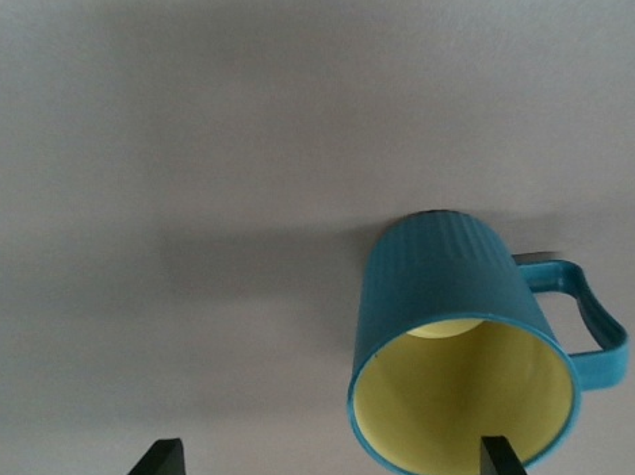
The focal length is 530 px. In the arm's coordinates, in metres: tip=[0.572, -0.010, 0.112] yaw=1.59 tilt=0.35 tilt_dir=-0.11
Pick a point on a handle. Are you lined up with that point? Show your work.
Handle: at (600, 368)
Going straight down, the gripper lands at: (354, 270)
Gap right in the picture ≈ 0.095 m
Gap up in the picture ≈ 0.004 m
Picture right, in the arm's axes = (cos(yaw), sin(yaw)) = (cos(1.59), sin(1.59)) = (-0.019, 1.000)
Picture up, in the arm's axes = (-sin(yaw), cos(yaw)) = (-1.000, -0.019)
Move = gap right × picture right + gap up × picture up = 0.095 × (-0.019, 1.000) + 0.004 × (-1.000, -0.019) = (-0.006, 0.095) m
Target = tip + move = (0.572, -0.010) + (-0.006, 0.095) = (0.566, 0.085) m
Distance to move = √((-0.006)² + 0.095²) = 0.095 m
Lined up (within 0.02 m)? 0.095 ≥ 0.02, so no
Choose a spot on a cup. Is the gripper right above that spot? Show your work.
Cup: at (459, 363)
Going straight down, the gripper lands at: (354, 270)
Gap right in the picture ≈ 0.053 m
Gap up in the picture ≈ -0.039 m
Picture right, in the arm's axes = (cos(yaw), sin(yaw)) = (cos(1.59), sin(1.59)) = (-0.019, 1.000)
Picture up, in the arm's axes = (-sin(yaw), cos(yaw)) = (-1.000, -0.019)
Move = gap right × picture right + gap up × picture up = 0.053 × (-0.019, 1.000) + (-0.039) × (-1.000, -0.019) = (0.038, 0.054) m
Target = tip + move = (0.572, -0.010) + (0.038, 0.054) = (0.610, 0.044) m
Distance to move = √(0.038² + 0.054²) = 0.066 m
Lined up (within 0.02 m)? 0.066 ≥ 0.02, so no
